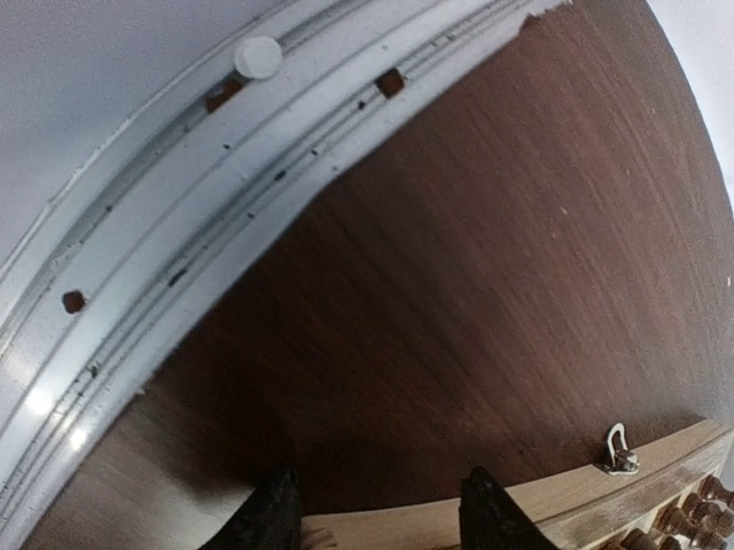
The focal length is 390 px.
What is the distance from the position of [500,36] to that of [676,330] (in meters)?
0.164

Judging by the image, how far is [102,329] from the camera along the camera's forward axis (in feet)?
0.247

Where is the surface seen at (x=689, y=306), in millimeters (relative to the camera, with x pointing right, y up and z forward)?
(169, -11, 162)

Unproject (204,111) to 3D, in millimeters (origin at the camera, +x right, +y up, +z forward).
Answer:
(-40, 41, 78)

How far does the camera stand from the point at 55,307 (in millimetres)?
70

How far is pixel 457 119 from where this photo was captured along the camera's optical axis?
0.100 m

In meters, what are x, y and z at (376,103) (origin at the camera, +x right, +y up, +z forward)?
(0.000, 0.047, 0.092)

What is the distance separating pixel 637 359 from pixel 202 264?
174mm

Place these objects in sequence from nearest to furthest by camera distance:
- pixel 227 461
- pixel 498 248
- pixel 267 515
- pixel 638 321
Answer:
pixel 267 515, pixel 227 461, pixel 498 248, pixel 638 321

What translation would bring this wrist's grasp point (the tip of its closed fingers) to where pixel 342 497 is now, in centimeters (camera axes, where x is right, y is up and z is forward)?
(-1.1, -0.9, 0.9)

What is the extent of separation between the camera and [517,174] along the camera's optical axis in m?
0.109

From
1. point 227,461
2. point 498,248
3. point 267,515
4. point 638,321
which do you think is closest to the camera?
point 267,515

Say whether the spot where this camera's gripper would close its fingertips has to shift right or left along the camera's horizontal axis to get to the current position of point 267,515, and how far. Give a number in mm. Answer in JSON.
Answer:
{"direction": "left", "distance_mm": 24}

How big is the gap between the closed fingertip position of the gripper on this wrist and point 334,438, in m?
0.018

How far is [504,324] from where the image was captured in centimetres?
11.4

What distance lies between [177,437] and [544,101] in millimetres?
148

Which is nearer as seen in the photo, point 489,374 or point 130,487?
point 130,487

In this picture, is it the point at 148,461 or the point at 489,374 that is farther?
the point at 489,374

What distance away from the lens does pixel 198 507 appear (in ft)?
0.286

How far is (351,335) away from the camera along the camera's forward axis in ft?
0.318

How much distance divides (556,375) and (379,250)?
0.081 m

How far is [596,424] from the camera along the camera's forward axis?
140mm

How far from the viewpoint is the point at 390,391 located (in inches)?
4.04

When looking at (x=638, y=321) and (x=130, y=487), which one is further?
(x=638, y=321)

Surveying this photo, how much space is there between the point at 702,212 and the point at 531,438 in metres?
0.160

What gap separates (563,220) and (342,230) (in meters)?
0.076

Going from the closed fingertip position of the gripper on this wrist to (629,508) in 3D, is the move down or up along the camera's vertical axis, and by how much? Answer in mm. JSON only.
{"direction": "down", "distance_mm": 32}
